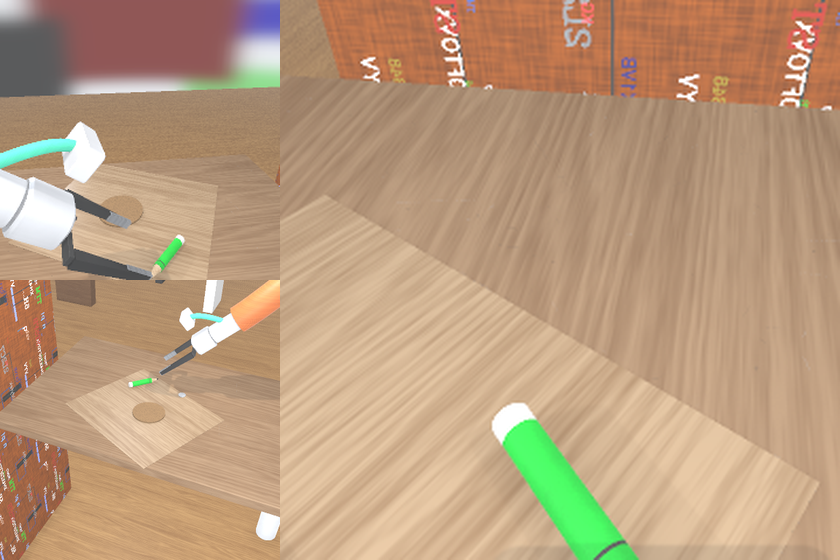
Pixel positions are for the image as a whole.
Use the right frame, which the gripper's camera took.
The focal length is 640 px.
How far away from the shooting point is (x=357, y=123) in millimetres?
437

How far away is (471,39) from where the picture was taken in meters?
0.583

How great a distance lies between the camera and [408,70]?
2.039ft

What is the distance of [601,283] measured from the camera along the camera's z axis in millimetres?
311

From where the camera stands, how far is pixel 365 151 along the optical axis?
0.410m

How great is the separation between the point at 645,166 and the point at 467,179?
0.108 m

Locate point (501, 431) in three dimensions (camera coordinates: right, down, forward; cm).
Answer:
(-2.2, 5.6, 23.8)

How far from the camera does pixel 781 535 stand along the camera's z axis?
21.7cm

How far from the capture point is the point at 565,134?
0.413 metres

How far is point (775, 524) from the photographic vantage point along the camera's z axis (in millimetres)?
220

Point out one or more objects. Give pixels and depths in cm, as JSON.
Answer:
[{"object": "marker", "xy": [580, 520], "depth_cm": 20.8}]

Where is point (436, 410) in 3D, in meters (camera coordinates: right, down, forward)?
(-0.050, 0.053, 0.261)
